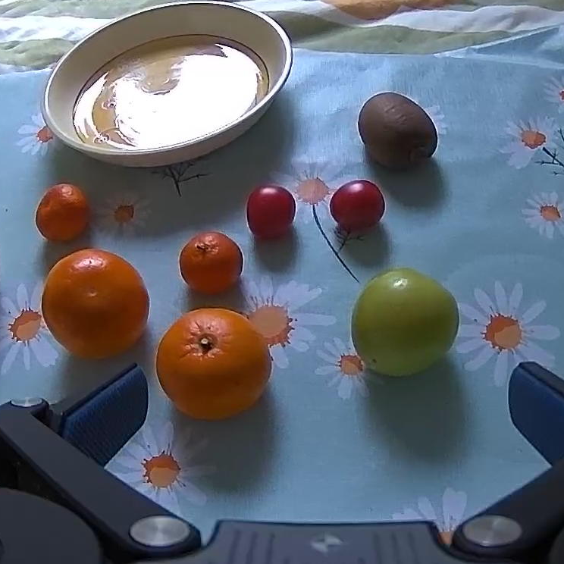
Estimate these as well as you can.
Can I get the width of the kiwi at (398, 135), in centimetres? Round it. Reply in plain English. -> Around 5cm, I'd say.
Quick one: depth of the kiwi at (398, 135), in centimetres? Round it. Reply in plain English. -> Close to 37cm.
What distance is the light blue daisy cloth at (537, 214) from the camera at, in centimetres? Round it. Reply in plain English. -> Depth: 36cm.
